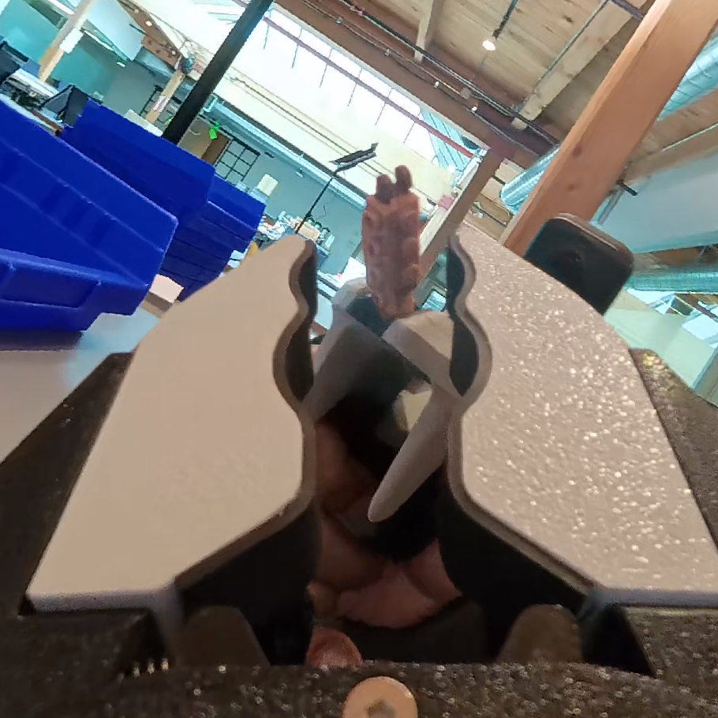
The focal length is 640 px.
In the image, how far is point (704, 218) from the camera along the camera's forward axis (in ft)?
12.904

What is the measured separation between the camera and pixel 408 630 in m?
0.266

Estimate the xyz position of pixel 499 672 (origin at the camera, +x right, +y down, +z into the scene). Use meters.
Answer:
(0.012, 0.025, 0.056)

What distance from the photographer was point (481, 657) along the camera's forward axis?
0.893 ft

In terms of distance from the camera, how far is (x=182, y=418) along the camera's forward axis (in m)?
0.085

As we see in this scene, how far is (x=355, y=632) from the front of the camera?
0.270 meters

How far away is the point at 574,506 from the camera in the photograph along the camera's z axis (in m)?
0.072

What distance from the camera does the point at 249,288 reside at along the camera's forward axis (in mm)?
108

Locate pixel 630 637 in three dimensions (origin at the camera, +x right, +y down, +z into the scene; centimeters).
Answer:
(2.6, 2.6, 6.2)

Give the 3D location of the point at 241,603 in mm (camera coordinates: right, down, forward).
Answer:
(-12, 26, 74)

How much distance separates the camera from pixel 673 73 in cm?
175.5

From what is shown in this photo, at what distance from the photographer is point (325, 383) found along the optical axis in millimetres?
204
